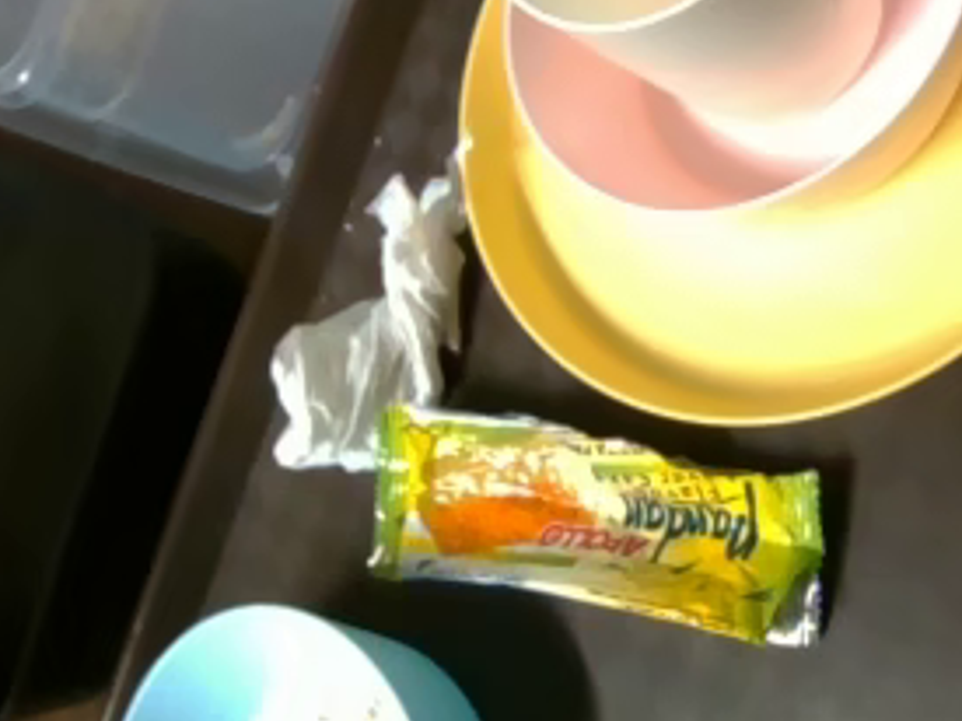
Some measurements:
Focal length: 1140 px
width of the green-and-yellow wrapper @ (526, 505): 1.6 inches.
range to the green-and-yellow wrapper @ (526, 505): 12.3 inches.
